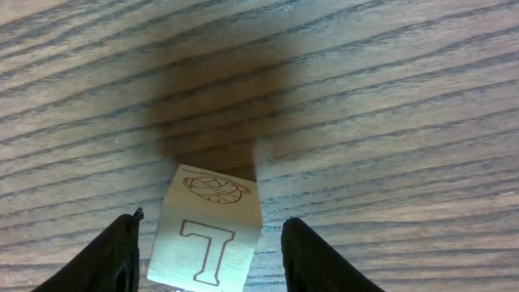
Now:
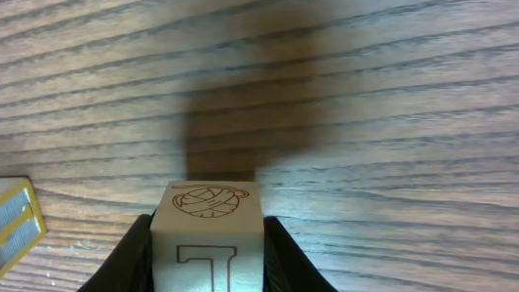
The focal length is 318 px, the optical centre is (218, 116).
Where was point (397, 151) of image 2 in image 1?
[285, 186]
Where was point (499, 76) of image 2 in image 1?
[351, 115]
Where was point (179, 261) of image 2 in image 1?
moved
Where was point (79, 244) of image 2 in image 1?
out of view
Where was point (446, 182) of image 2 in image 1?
[330, 207]
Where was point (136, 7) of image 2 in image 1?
[39, 84]
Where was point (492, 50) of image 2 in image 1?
[340, 95]
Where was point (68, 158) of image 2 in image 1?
out of view
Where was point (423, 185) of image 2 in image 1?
[313, 212]
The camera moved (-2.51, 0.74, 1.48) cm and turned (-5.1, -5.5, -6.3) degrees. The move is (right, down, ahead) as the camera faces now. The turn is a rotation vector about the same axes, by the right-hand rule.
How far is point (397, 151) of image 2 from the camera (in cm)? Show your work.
Same point in image 1: (285, 186)
Lens distortion: small
Corrected for the turn = (285, 186) rotated by (5.1, 5.5, 6.3) degrees = (309, 167)
Shift in x = 309 - 397 = -88 px
Pixels from centre = 309 - 218 = 91 px
Depth = (focal length · move right - pixels from centre · move ahead) / shift = (318 · (-2.51) - 91 · 1.48) / (-88) = (-798.18 - 134.68) / (-88) = -932.86 / (-88) = 10.6 cm
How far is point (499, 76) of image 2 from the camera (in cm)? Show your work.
Same point in image 1: (351, 115)
Lens distortion: small
Corrected for the turn = (351, 115) rotated by (5.1, 5.5, 6.3) degrees = (390, 103)
Shift in x = 390 - 499 = -109 px
Pixels from centre = 390 - 218 = 172 px
Depth = (focal length · move right - pixels from centre · move ahead) / shift = (318 · (-2.51) - 172 · 1.48) / (-109) = (-798.18 - 254.56) / (-109) = -1052.74 / (-109) = 9.7 cm
